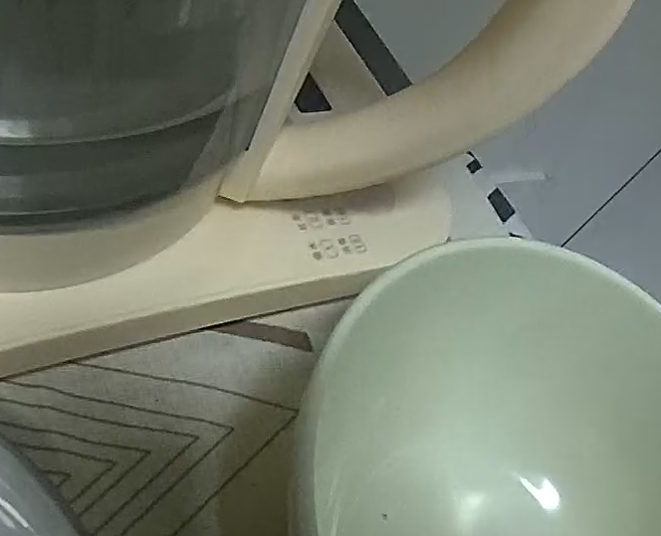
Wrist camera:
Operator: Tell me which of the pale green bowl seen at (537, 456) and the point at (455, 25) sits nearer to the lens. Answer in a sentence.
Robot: For the pale green bowl seen at (537, 456) versus the point at (455, 25), closer to the camera is the pale green bowl seen at (537, 456).
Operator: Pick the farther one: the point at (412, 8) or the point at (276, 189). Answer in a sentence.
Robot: Of the point at (412, 8) and the point at (276, 189), the more distant from the viewpoint is the point at (412, 8).
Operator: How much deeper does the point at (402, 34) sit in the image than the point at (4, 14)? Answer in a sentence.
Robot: Measured from the camera, the point at (402, 34) sits behind the point at (4, 14) by 13.7 inches.
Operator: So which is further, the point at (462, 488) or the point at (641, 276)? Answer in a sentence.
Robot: When the point at (462, 488) and the point at (641, 276) are compared by camera distance, the farther is the point at (641, 276).
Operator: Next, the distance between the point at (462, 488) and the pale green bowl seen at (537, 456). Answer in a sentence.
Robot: The distance of the point at (462, 488) from the pale green bowl seen at (537, 456) is about 1.0 inches.
